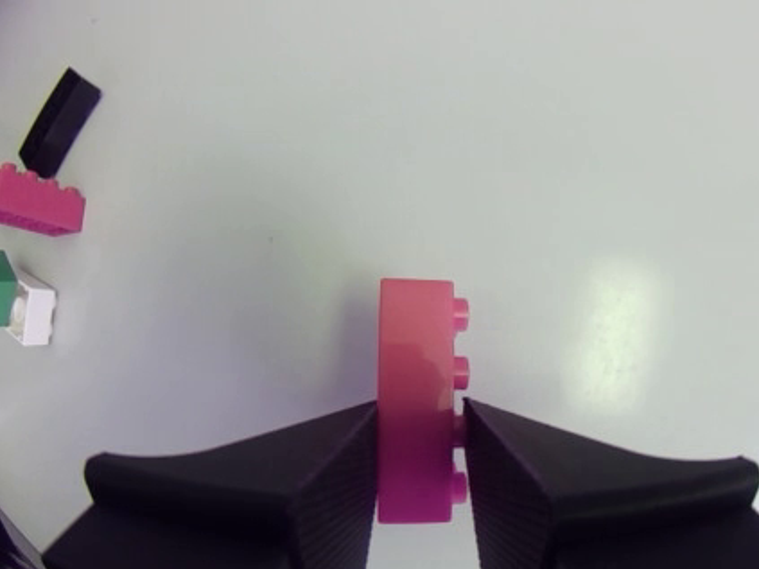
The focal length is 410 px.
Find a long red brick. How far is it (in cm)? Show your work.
Position in the image: (415, 388)
Edge pixels: (377, 402), (454, 402)
Apparent span = 454 − 377 = 77 px
Physical span ≈ 2.3 cm
Depth = focal length × physical span / apparent span = 410 × 2.3 / 77 = 12.2 cm
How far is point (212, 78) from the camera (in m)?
0.158
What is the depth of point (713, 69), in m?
0.149
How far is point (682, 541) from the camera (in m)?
0.043
